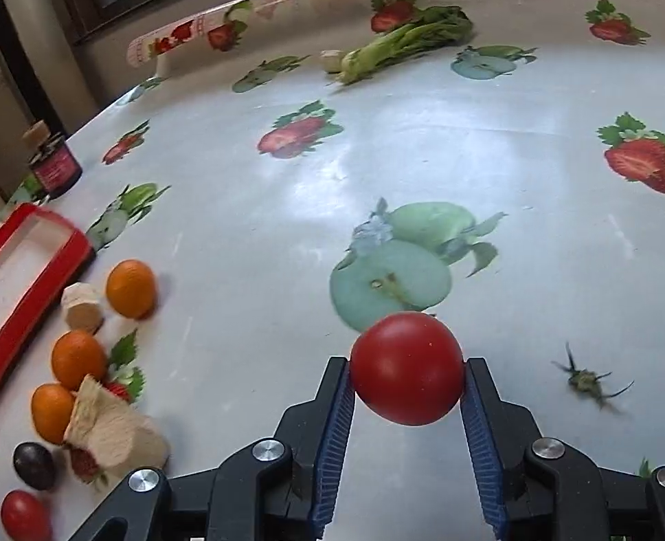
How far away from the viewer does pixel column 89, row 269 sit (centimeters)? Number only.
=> 30.4
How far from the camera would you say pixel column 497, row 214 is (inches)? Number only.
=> 8.5
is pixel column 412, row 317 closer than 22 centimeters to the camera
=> Yes
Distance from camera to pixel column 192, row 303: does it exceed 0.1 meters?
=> Yes
